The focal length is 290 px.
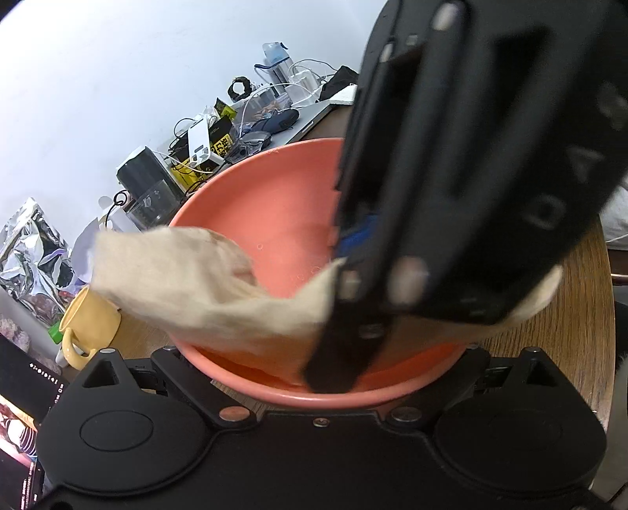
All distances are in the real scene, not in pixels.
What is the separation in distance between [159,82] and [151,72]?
3.7 cm

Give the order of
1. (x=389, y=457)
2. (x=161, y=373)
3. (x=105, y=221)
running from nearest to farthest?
1. (x=389, y=457)
2. (x=161, y=373)
3. (x=105, y=221)

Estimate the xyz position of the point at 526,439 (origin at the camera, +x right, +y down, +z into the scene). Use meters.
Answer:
(0.043, 0.038, 0.041)

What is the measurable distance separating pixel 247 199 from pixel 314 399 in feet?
0.345

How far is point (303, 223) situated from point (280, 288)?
3.6 centimetres

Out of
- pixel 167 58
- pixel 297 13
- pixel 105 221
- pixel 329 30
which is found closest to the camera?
pixel 105 221

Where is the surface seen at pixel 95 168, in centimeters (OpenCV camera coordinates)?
(-51.9, -20.6, 49.7)

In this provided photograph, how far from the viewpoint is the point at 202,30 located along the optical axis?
0.608m

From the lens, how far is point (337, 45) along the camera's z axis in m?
1.031

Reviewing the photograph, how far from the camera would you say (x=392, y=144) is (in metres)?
0.077

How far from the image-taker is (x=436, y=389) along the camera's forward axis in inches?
2.73

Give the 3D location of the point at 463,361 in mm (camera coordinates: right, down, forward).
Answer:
(45, 33, 82)

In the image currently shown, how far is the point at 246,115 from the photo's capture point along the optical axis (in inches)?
27.34

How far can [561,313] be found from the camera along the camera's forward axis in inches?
4.64

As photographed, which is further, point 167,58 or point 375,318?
point 167,58

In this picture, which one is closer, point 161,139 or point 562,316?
point 562,316

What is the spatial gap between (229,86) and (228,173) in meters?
0.781

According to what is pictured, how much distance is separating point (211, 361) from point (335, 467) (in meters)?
0.048

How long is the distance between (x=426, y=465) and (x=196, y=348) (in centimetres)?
6.7

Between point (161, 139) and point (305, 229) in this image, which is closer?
point (305, 229)

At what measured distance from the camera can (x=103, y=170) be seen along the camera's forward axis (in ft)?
1.689

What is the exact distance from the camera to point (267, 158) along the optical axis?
14.1cm

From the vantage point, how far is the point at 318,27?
3.069 ft
